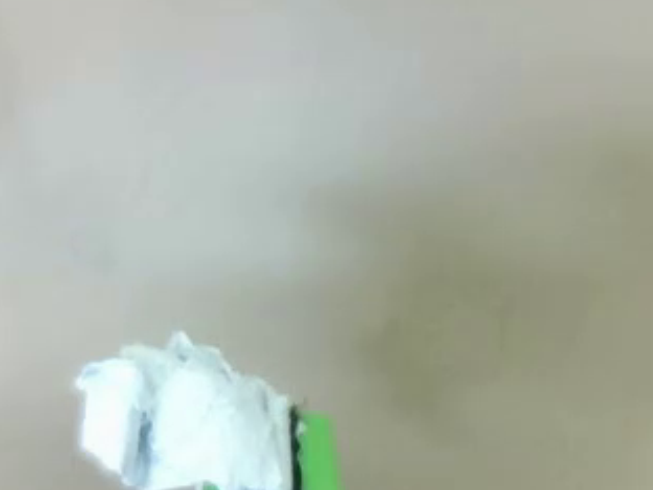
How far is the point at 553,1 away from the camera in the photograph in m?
0.20

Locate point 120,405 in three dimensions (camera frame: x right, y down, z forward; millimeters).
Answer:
(-36, 28, 130)

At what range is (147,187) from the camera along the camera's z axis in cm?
22.7

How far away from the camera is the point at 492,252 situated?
22.1 centimetres

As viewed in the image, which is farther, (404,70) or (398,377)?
(398,377)

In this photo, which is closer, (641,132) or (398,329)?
(641,132)

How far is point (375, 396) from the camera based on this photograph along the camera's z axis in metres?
0.24

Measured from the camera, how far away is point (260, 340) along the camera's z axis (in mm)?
236

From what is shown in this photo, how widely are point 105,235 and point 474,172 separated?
0.372 feet

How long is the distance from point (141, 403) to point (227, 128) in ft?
0.36

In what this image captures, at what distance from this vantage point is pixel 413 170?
21.7cm

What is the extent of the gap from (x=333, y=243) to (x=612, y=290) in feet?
0.28

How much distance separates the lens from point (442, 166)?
21.6 cm

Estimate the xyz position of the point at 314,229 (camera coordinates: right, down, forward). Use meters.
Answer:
(-0.003, -0.005, 0.225)

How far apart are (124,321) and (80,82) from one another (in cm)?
7.7

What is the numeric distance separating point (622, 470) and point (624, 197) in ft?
0.30

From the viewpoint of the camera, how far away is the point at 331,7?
208mm

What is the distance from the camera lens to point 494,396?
9.15 inches

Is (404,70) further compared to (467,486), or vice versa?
(467,486)

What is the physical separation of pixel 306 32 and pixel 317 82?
1.5 cm

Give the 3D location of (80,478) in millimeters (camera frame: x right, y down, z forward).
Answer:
(-88, 85, 260)
